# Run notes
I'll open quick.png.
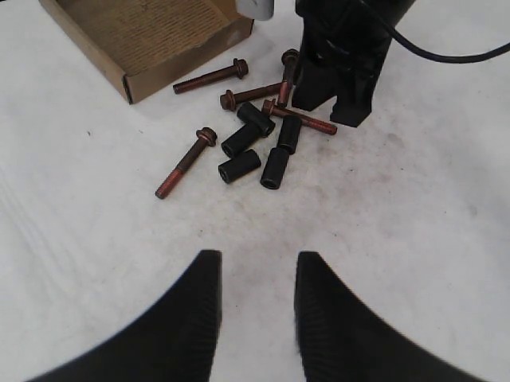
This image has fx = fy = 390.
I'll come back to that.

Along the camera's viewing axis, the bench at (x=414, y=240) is 339 millimetres out.
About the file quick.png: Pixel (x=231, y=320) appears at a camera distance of 292 millimetres.
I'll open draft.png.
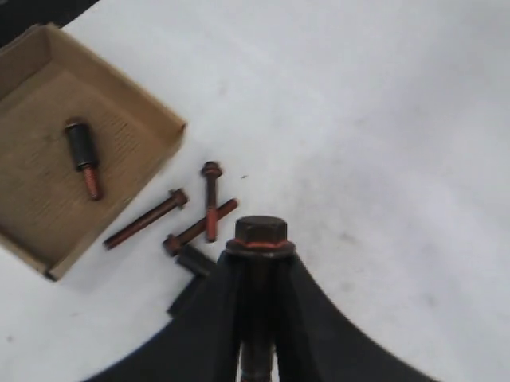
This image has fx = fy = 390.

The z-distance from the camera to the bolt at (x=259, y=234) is 108 millimetres.
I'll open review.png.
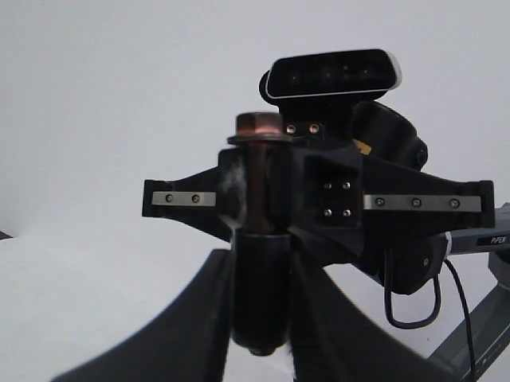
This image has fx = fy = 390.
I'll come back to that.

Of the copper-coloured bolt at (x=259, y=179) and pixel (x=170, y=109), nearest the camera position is the copper-coloured bolt at (x=259, y=179).
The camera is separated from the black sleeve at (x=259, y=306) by 108 millimetres.
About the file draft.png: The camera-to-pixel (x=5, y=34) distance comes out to 375 millimetres.
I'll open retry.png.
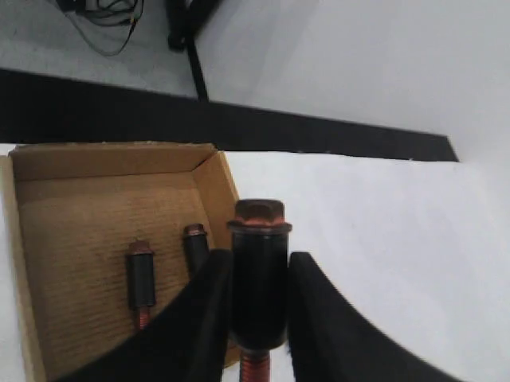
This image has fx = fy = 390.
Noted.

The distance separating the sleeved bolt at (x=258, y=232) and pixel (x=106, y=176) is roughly 219 millimetres.
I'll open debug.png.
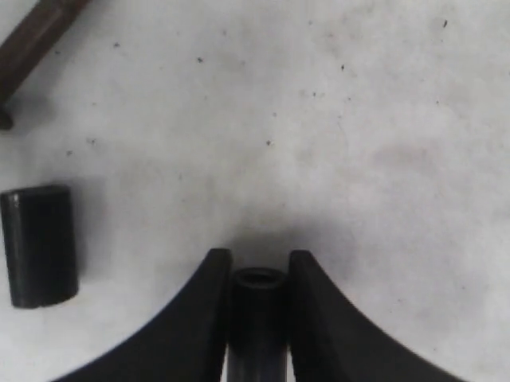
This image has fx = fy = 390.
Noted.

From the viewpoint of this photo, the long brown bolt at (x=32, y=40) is 106 millimetres away.
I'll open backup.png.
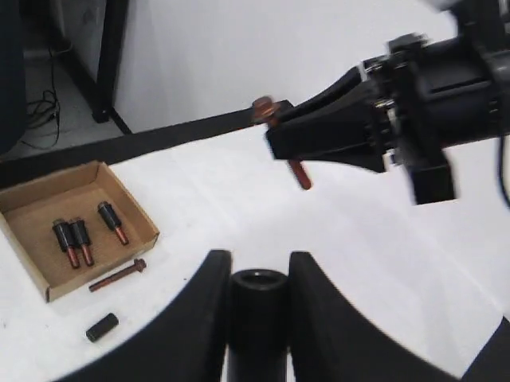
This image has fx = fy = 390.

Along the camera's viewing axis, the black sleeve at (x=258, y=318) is 103 millimetres out.
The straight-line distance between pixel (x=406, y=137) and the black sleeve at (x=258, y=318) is 149 millimetres.
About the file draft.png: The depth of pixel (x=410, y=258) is 387 millimetres.
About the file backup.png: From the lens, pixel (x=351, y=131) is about 232 millimetres away.
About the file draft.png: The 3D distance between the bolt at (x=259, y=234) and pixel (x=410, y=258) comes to 323 millimetres.
